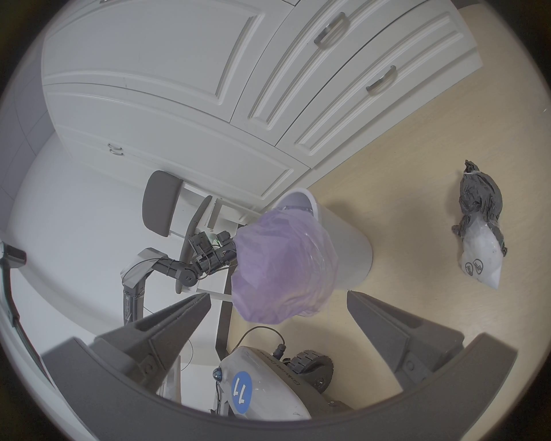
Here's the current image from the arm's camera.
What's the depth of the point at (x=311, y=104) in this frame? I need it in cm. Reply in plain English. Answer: The point at (x=311, y=104) sits about 36.4 cm away.
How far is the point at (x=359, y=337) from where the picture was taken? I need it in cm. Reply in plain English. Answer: Roughly 28.3 cm.
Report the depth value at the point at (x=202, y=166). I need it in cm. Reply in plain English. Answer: Looks like 64.6 cm.
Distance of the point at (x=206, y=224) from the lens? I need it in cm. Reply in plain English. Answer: Estimated at 53.4 cm.
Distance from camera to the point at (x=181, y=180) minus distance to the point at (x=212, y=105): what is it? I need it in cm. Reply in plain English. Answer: About 31.5 cm further away.
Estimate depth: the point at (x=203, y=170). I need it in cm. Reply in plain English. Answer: Looks like 66.9 cm.
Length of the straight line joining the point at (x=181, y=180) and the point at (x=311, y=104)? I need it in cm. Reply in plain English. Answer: 70.4 cm
